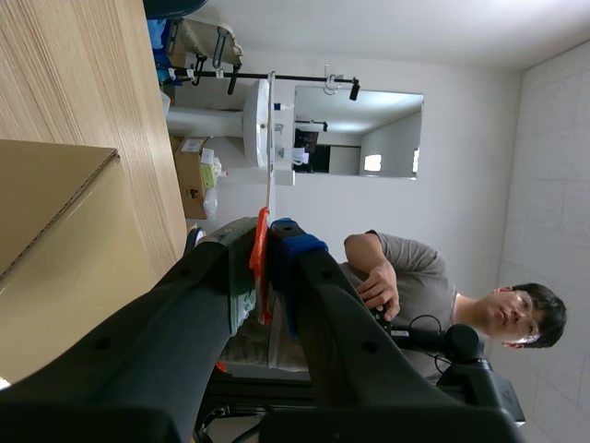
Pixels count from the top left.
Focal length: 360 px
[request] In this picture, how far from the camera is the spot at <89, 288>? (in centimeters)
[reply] It's 14.7 cm away.
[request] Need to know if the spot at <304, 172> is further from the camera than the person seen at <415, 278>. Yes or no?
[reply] Yes
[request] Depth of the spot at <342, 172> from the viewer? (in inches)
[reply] Approximately 95.4 in.
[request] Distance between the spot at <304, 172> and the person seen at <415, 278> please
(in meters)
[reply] ~1.462 m
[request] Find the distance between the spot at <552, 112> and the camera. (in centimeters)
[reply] Roughly 190.3 cm from the viewpoint.
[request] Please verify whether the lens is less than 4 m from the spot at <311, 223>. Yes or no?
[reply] Yes
